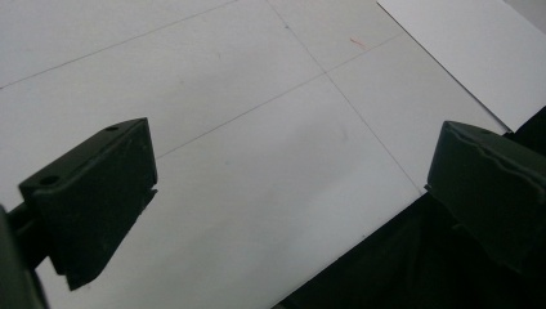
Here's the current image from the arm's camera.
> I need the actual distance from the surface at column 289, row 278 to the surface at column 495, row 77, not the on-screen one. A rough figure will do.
22 centimeters.
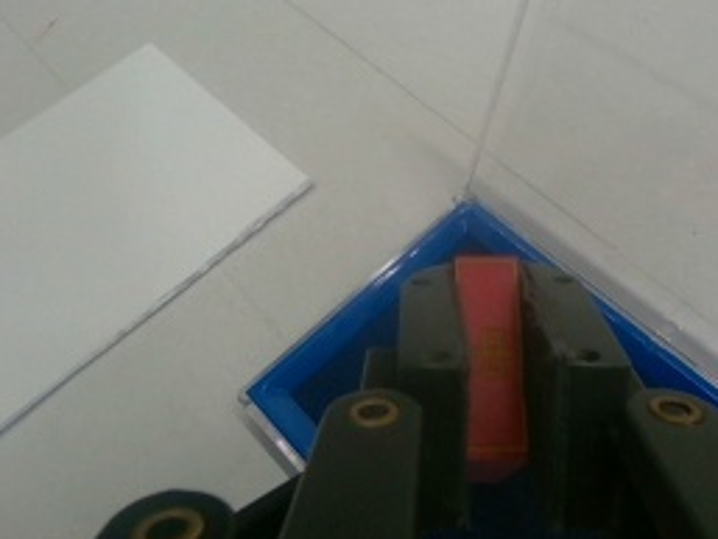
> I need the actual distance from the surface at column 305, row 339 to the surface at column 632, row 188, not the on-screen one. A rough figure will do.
11 centimeters.
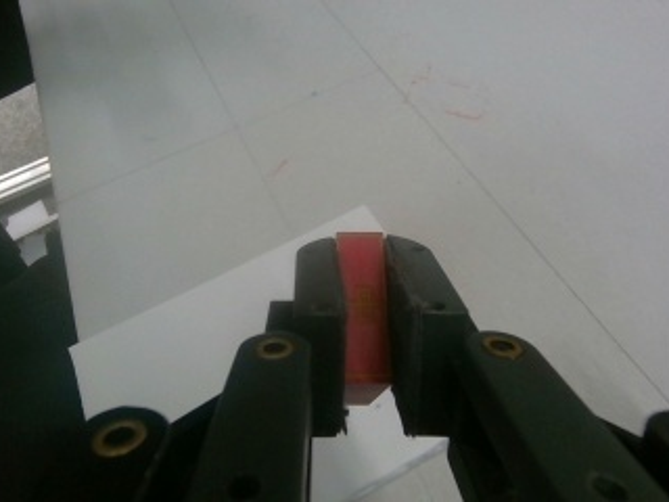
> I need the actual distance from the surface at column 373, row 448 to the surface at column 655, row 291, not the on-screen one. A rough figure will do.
13 centimeters.
